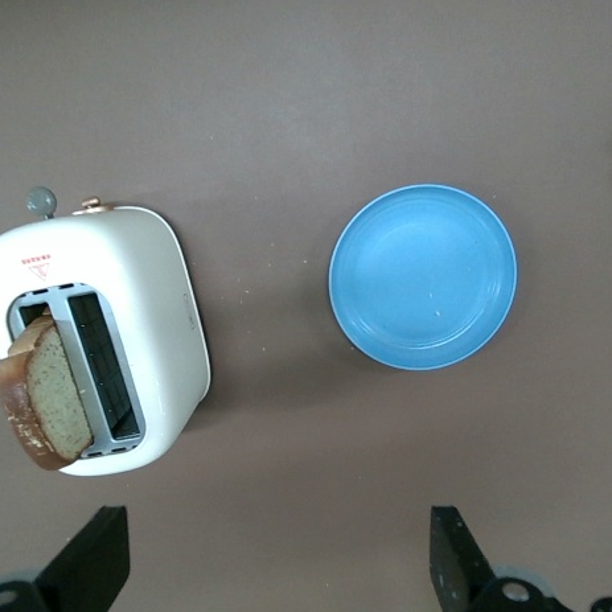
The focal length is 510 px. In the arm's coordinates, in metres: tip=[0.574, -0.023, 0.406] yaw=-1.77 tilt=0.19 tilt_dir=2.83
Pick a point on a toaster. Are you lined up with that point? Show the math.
Toaster: at (105, 265)
Spot straight below the gripper: (312, 274)
Offset right in the image ≈ -0.158 m
Offset up in the image ≈ 0.041 m
Image right, in the arm's axes = (cos(yaw), sin(yaw)) = (cos(-1.77), sin(-1.77)) = (-0.198, -0.980)
Image up, in the arm's axes = (-sin(yaw), cos(yaw)) = (0.980, -0.198)
Move = offset right × image right + offset up × image up = -0.158 × (-0.198, -0.980) + 0.041 × (0.980, -0.198) = (0.071, 0.147) m
Target = tip + move = (0.574, -0.023) + (0.071, 0.147) = (0.645, 0.124) m
Distance to move = √(0.071² + 0.147²) = 0.163 m
Lined up (within 0.02 m)? 0.163 ≥ 0.02, so no
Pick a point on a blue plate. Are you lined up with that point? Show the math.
Blue plate: at (422, 265)
Spot straight below the gripper: (312, 274)
Offset right in the image ≈ 0.118 m
Offset up in the image ≈ 0.010 m
Image right, in the arm's axes = (cos(yaw), sin(yaw)) = (cos(-1.77), sin(-1.77)) = (-0.198, -0.980)
Image up, in the arm's axes = (-sin(yaw), cos(yaw)) = (0.980, -0.198)
Move = offset right × image right + offset up × image up = 0.118 × (-0.198, -0.980) + 0.010 × (0.980, -0.198) = (-0.014, -0.118) m
Target = tip + move = (0.574, -0.023) + (-0.014, -0.118) = (0.560, -0.141) m
Distance to move = √((-0.014)² + (-0.118)²) = 0.119 m
Lined up (within 0.02 m)? 0.119 ≥ 0.02, so no
